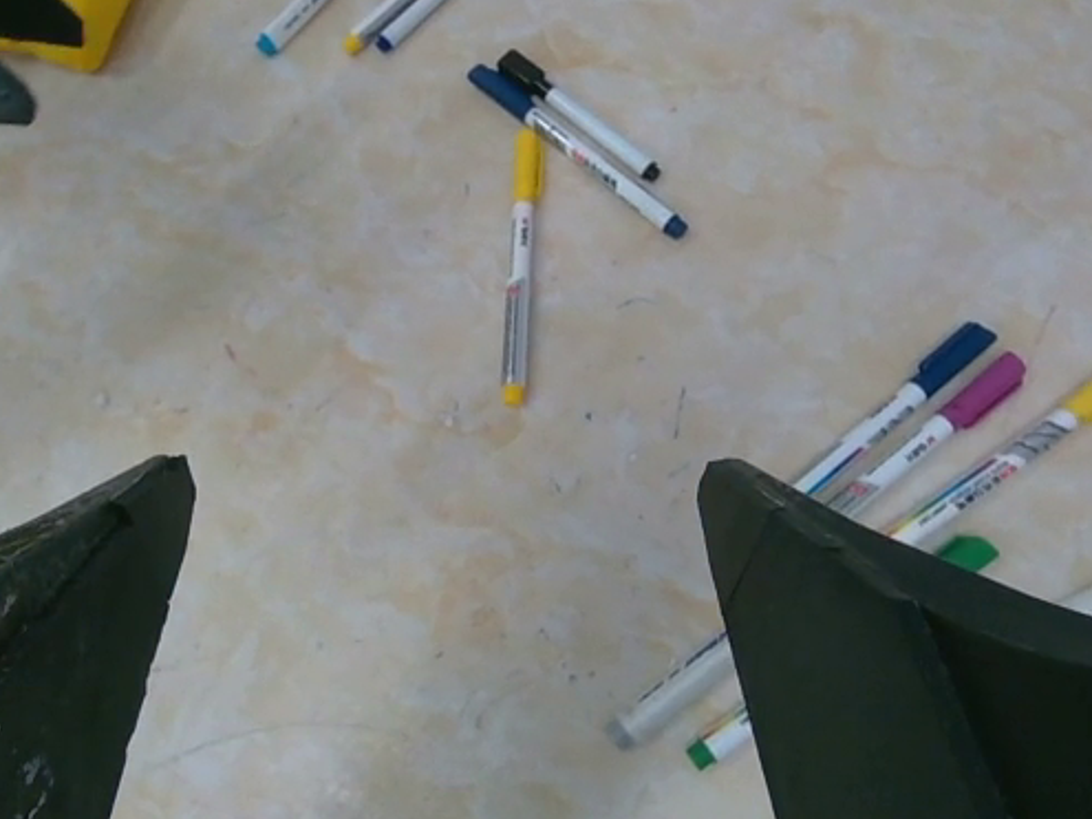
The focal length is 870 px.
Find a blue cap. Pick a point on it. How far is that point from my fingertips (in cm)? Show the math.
Where the fingertips would meet: pixel (447, 475), depth ≈ 14.9 cm
Blue cap: pixel (971, 338), depth ≈ 35.8 cm
Ahead = object depth - fingertip depth = 35.8 - 14.9 = 20.9 cm
Right of the fingertips ≈ 21.3 cm
Down from the fingertips ≈ -2.8 cm
Total distance = sqrt(ahead^2 + right^2 + down^2) = sqrt(20.9^2 + 21.3^2 + (-2.8)^2) = 30.0 cm
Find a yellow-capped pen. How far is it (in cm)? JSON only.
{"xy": [526, 151], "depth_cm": 42.5}
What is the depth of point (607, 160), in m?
0.425
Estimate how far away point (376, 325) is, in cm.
41.2
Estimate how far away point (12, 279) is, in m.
0.454
